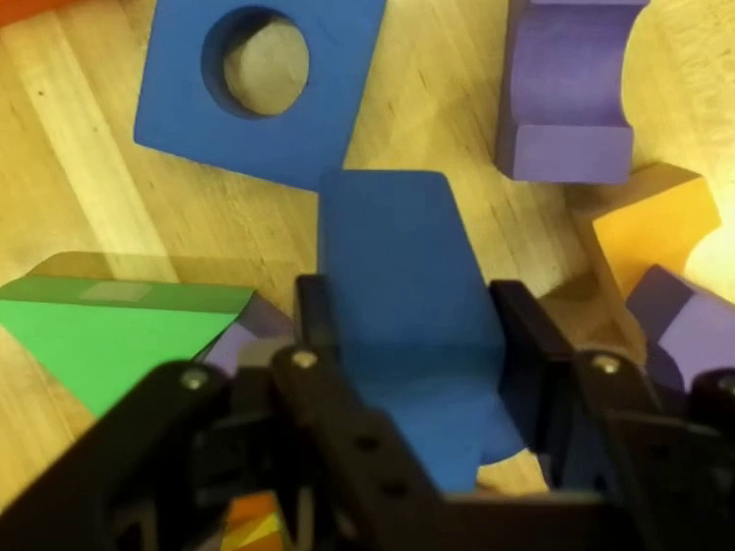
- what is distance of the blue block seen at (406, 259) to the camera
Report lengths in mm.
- 177 millimetres
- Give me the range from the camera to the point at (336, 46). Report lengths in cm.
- 23.9 centimetres
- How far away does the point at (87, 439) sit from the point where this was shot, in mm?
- 98 millimetres
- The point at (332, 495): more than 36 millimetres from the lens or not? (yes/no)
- Yes
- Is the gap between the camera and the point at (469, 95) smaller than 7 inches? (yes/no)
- No
